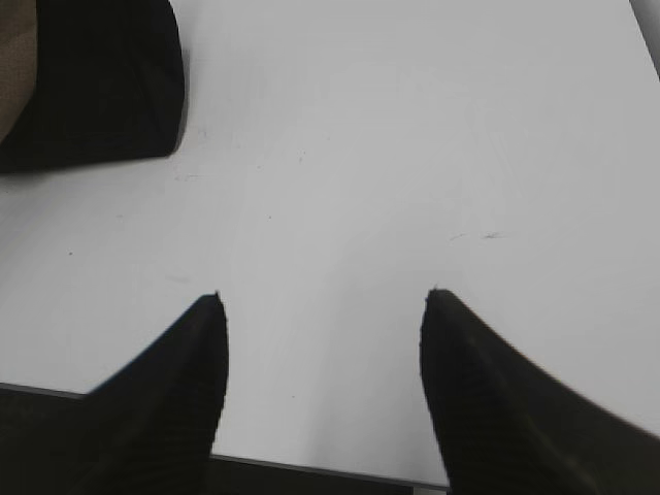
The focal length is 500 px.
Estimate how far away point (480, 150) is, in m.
0.436
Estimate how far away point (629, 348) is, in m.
0.334
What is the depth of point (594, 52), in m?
0.512
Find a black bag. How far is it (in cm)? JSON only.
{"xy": [104, 84], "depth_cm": 38.3}
